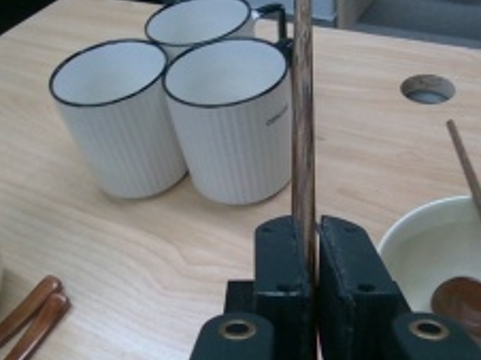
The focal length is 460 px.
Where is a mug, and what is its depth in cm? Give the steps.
Pixel: (115, 64)
Endpoints: (103, 42), (130, 197)
Apparent span = sqrt((130 - 103)**2 + (197 - 42)**2) = 157 px
Physical span ~ 12.2 cm
Distance = focal length * physical span / apparent span = 460 * 12.2 / 157 = 35.7 cm
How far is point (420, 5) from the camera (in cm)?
174.1
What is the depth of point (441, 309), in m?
0.244
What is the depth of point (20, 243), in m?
0.359
